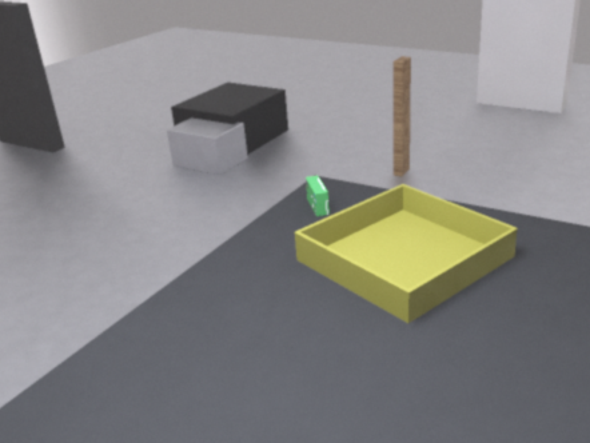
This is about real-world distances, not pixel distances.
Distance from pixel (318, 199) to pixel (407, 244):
0.196 m
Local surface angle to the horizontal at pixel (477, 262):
89 deg
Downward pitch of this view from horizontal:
27 deg
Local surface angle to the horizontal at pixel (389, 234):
0 deg
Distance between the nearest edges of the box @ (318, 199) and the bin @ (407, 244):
0.084 m
